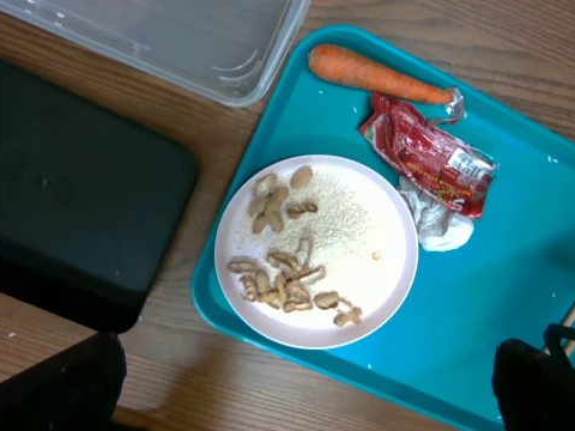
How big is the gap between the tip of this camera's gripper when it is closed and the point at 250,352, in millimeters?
327

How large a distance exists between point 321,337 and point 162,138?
241 millimetres

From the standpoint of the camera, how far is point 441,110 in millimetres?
343

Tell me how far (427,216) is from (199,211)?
20.9 cm

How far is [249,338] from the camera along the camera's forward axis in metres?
0.382

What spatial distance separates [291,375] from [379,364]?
92 millimetres

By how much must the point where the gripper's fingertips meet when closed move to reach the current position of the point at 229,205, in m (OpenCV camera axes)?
(-0.056, -0.043, 0.255)

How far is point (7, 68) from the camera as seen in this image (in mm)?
347

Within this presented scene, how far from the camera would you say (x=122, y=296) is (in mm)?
388

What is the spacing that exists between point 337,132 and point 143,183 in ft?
0.602

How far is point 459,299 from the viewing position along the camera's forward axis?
1.262 ft

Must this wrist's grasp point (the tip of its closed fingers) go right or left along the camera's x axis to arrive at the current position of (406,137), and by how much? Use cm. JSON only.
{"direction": "right", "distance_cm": 10.0}

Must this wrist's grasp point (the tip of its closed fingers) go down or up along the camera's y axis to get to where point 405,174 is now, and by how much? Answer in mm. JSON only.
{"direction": "up", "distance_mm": 70}

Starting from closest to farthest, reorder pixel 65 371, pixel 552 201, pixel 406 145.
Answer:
1. pixel 65 371
2. pixel 406 145
3. pixel 552 201

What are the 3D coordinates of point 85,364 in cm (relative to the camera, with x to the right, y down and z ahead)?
(-4.2, 3.1, 8.2)

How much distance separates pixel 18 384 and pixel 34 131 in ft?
1.166

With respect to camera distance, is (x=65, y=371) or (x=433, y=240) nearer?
(x=65, y=371)

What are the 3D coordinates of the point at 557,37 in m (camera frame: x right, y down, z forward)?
(0.243, -0.160, 0.333)

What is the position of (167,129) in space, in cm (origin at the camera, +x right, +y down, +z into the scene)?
(-10.8, -7.7, 35.7)

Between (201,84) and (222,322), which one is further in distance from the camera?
(222,322)

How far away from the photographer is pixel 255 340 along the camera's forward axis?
0.383 metres

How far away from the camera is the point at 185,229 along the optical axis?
376 mm

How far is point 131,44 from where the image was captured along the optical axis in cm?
34.0

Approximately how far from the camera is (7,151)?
1.186 ft

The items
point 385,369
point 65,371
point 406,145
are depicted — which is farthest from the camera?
point 385,369

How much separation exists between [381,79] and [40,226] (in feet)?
1.109
